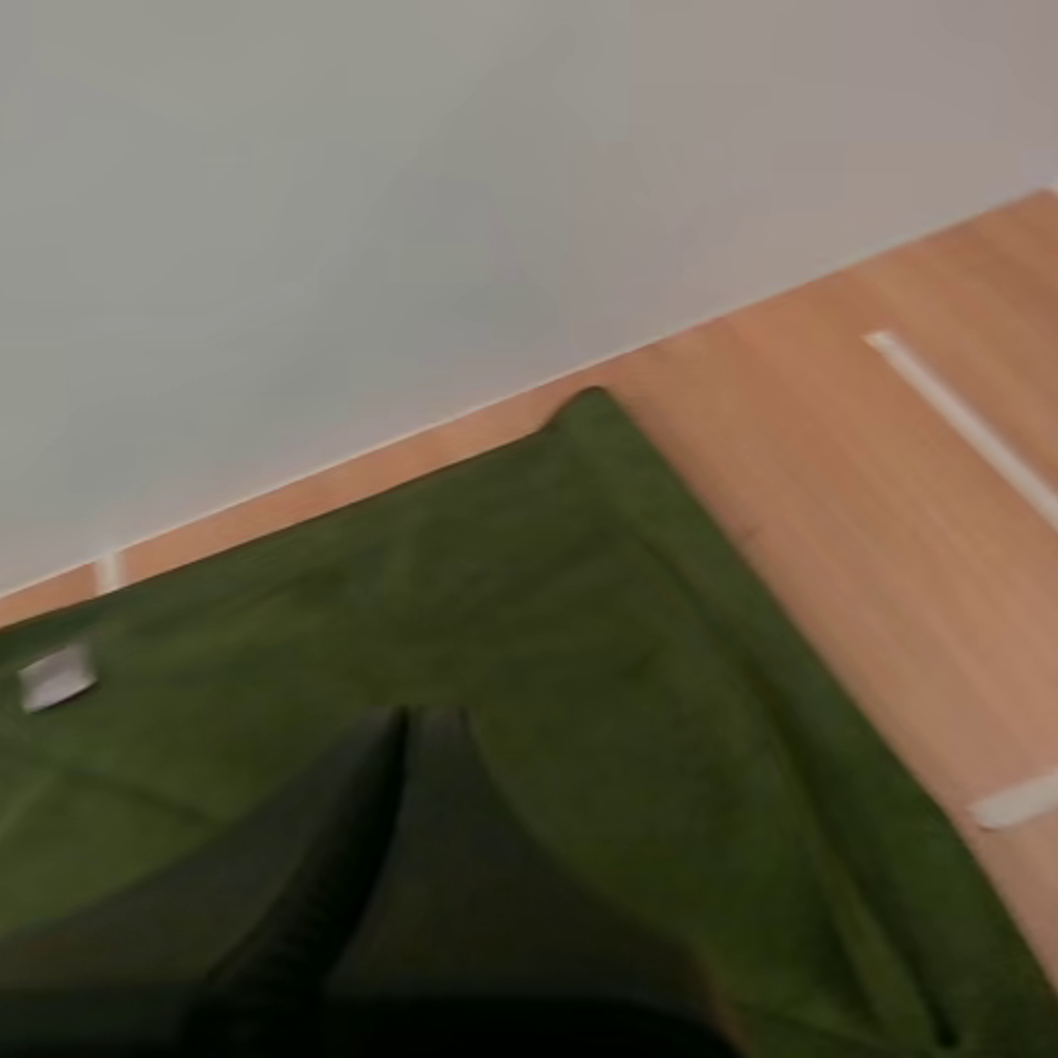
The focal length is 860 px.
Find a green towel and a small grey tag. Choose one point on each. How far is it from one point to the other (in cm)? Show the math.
Green towel: pixel (545, 585), depth ≈ 42.0 cm
Small grey tag: pixel (56, 677), depth ≈ 44.5 cm
Offset across the image ≈ 26.0 cm
Depth offset = 44.5 - 42.0 = 2.5 cm
Straight-line distance = √(offset across the image² + depth offset²) = √(26.0² + 2.5²) = 26.1 cm
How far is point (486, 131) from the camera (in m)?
0.374
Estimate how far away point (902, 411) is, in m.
0.441
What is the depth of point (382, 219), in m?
0.392
